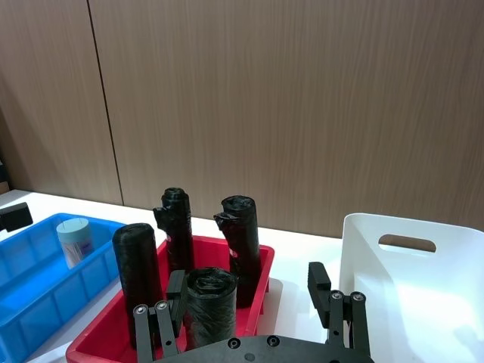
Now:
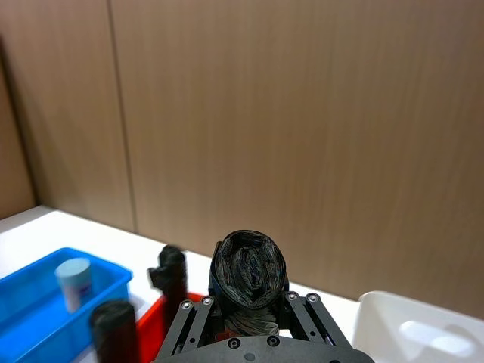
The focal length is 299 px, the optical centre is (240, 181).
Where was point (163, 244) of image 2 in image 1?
[152, 211]
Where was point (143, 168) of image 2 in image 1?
[127, 136]
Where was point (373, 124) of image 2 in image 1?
[343, 72]
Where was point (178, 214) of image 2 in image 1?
[166, 178]
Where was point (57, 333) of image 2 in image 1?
[71, 276]
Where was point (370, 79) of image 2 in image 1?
[339, 30]
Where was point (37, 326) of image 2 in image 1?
[41, 284]
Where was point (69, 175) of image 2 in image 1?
[47, 153]
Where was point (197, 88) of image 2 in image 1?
[178, 51]
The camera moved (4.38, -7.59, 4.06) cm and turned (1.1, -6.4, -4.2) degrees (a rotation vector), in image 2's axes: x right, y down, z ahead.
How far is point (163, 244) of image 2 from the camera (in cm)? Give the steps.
In image 1: (152, 211)
Lens distortion: small
Corrected for the turn = (152, 211) rotated by (-1.1, 6.4, 4.2) degrees = (185, 211)
Parallax in y = 211 − 244 = -33 px
Pixels from centre = 211 − 181 = 30 px
Depth = (focal length × move down − pixels from centre × move ahead) ÷ parallax = (299 × (-7.59) − 30 × 4.06) ÷ (-33) = (-2269.41 − 121.8) ÷ (-33) = -2391.21 ÷ (-33) = 72.5 cm
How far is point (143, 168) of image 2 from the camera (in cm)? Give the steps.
In image 1: (127, 136)
Lens distortion: small
Corrected for the turn = (127, 136) rotated by (-1.1, 6.4, 4.2) degrees = (167, 137)
Parallax in y = 137 − 168 = -31 px
Pixels from centre = 137 − 181 = -44 px
Depth = (focal length × move down − pixels from centre × move ahead) ÷ parallax = (299 × (-7.59) − (-44) × 4.06) ÷ (-31) = (-2269.41 − (-178.64)) ÷ (-31) = -2090.77 ÷ (-31) = 67.4 cm
